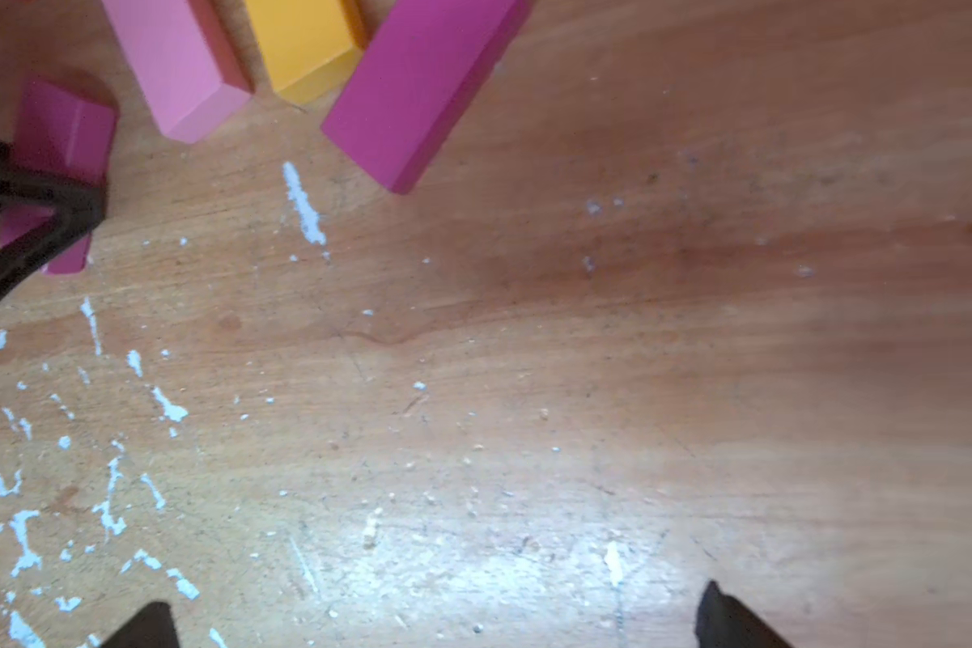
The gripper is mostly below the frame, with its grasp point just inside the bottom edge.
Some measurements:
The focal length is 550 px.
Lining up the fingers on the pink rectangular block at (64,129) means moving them 5 in left and 2 in up.
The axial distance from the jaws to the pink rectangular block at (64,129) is 5 in.
